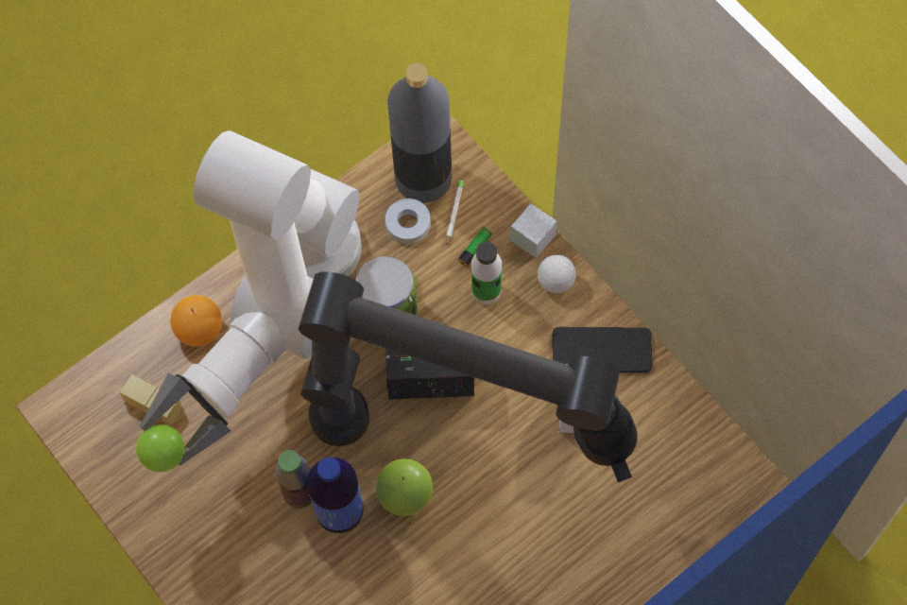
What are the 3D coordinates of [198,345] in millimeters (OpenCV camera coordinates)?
(-372, 63, 2571)

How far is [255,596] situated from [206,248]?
126.2 centimetres

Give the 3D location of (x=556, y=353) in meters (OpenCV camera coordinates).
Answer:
(0.150, 0.074, 2.580)

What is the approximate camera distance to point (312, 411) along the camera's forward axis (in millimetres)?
2520

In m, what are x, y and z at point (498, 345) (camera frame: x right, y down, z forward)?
(0.055, 0.053, 2.151)

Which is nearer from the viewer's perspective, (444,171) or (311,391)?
(311,391)

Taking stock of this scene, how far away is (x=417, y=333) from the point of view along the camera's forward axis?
2142 millimetres

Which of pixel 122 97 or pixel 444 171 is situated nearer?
pixel 444 171

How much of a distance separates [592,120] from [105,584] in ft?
4.119

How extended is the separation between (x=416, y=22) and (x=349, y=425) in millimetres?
1494

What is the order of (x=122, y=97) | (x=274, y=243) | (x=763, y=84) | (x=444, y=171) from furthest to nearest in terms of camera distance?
(x=122, y=97)
(x=444, y=171)
(x=763, y=84)
(x=274, y=243)

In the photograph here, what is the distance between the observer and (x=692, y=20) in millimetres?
2511

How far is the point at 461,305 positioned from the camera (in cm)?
262.1

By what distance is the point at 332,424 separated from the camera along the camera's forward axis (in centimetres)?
250.5

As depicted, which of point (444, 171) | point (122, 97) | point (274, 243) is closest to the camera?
point (274, 243)

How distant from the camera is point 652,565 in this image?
8.067 feet

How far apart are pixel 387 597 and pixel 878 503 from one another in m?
1.021

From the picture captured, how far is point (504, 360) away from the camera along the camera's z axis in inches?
84.20

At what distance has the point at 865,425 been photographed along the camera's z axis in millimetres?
2020

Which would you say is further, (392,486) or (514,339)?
(514,339)

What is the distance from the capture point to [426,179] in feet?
8.594

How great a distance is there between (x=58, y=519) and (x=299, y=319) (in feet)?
3.867

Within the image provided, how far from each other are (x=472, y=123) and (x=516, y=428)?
127.1 cm
